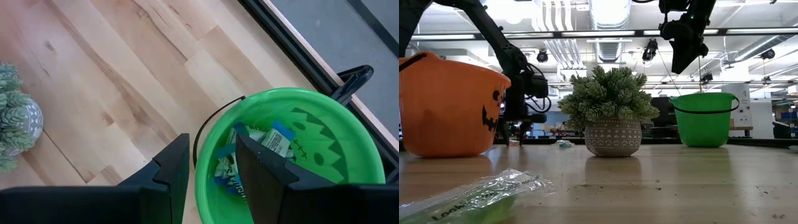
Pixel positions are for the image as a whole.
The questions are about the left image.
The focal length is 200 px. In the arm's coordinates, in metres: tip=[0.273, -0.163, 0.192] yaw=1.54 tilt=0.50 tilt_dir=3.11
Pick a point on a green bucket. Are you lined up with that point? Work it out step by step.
Green bucket: at (339, 155)
Spot straight below the gripper: (210, 143)
Error right in the picture ≈ 0.136 m
Error up in the picture ≈ -0.013 m
Picture right, in the arm's axes = (cos(yaw), sin(yaw)) = (cos(1.54), sin(1.54)) = (0.031, 1.000)
Picture up, in the arm's axes = (-sin(yaw), cos(yaw)) = (-1.000, 0.031)
Move = error right * picture right + error up * picture up = 0.136 * (0.031, 1.000) + (-0.013) * (-1.000, 0.031) = (0.017, 0.136) m
Goal = tip + move = (0.273, -0.163) + (0.017, 0.136) = (0.290, -0.027) m
Length of the move = sqrt(0.017^2 + 0.136^2) = 0.137 m
Lined up (within 0.02 m)? 0.137 >= 0.02, so no
